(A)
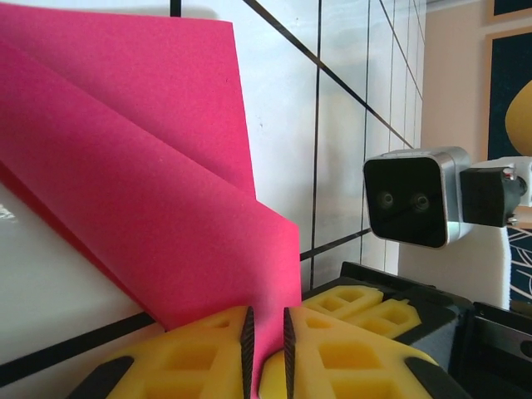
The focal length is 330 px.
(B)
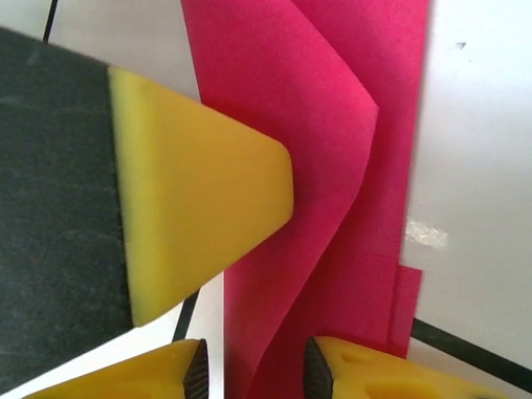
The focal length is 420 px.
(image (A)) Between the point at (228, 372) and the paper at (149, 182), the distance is 4.1 centimeters.
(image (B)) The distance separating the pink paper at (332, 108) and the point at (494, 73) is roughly 3.2 centimeters.
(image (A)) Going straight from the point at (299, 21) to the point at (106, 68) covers 11.1 centimeters.
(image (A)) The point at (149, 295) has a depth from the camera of 7.5 centimeters.
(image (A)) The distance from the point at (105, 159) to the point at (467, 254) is 15.6 centimeters.
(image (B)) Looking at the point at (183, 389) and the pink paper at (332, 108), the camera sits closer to the point at (183, 389).
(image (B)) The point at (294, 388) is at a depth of 9.6 centimeters.
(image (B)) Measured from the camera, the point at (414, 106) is 8.8 centimeters away.
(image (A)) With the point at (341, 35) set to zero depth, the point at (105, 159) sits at -13.7 centimeters.
